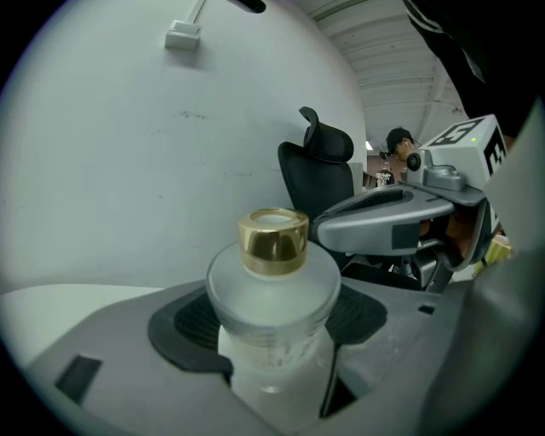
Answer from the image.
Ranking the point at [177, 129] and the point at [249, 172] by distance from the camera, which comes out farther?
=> The point at [249, 172]
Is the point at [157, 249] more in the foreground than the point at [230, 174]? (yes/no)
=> Yes
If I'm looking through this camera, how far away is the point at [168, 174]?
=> 218 mm
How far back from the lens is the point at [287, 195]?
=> 432 mm
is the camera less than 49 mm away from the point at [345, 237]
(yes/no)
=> No
